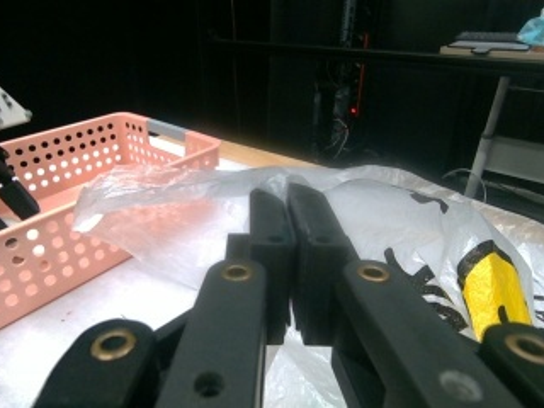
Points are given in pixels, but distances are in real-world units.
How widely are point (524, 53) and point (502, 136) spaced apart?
61.1 cm

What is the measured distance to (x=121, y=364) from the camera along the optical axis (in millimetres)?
52

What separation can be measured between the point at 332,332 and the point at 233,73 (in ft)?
4.64

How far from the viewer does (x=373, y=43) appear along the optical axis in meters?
1.93

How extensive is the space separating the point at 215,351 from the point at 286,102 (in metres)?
1.52

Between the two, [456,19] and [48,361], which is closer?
[48,361]

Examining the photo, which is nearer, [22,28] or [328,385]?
[328,385]

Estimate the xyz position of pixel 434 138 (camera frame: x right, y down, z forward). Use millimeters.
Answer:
(772, -313, 1797)

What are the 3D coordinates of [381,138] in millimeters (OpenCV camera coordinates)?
(585, -351, 2011)

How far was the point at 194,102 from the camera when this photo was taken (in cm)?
140.2

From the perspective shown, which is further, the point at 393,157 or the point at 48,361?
the point at 393,157

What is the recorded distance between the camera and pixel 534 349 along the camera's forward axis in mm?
60

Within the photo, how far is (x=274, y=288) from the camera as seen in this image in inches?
3.23

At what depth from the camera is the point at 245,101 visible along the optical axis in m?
1.44

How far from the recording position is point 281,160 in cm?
60.1

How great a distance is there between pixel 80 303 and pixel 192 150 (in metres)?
0.20

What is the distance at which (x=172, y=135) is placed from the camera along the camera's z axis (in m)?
0.45
